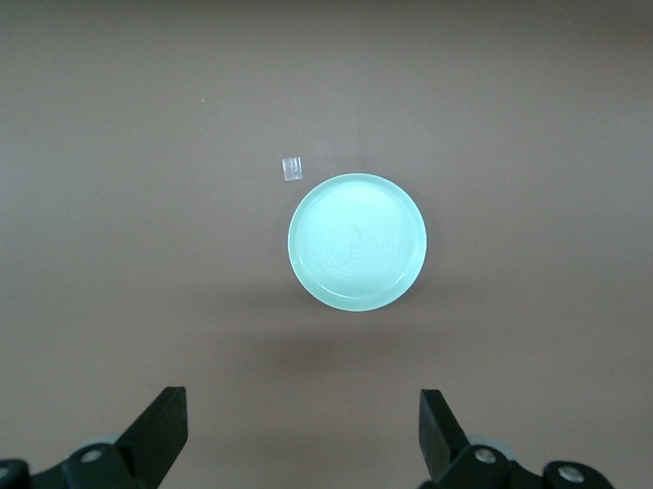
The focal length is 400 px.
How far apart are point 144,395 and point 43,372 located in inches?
5.85

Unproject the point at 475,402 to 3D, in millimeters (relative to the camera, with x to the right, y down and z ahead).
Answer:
(209, 221, 563)

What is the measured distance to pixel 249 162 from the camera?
53.5cm

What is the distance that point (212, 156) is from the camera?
0.535m

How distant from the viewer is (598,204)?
0.536 m

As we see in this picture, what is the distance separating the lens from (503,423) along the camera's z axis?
1.855 ft

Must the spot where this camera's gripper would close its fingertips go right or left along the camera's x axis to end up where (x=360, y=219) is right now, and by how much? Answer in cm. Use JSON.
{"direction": "right", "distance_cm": 5.2}

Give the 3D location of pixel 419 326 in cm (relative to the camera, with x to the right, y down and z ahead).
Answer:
(12.6, 10.9, 55.4)

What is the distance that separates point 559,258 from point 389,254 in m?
0.237

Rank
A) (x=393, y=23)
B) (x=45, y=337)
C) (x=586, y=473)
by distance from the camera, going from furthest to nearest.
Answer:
(x=45, y=337) → (x=393, y=23) → (x=586, y=473)

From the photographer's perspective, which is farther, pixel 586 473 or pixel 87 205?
pixel 87 205

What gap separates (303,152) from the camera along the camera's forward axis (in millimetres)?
534

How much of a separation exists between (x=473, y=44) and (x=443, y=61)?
4.6 cm

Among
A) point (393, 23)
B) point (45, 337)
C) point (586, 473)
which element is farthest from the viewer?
point (45, 337)

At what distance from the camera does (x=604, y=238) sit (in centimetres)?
54.0

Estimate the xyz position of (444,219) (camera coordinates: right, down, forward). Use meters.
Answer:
(0.157, -0.040, 0.541)

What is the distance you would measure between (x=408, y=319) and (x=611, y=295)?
0.936 ft

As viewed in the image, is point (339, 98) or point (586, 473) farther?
point (339, 98)

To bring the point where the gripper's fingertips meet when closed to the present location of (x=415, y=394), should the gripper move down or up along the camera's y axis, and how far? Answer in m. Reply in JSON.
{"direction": "down", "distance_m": 0.146}

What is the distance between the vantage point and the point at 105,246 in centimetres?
54.6

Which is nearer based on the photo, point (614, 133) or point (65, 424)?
point (614, 133)

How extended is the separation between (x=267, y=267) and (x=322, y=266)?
7.7 cm

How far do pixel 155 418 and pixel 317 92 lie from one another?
48.2 cm

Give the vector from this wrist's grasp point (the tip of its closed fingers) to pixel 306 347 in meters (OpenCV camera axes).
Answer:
(-0.022, 0.078, 0.394)

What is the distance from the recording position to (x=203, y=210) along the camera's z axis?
541 mm

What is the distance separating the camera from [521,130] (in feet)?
1.734

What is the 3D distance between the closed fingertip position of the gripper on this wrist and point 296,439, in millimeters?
460
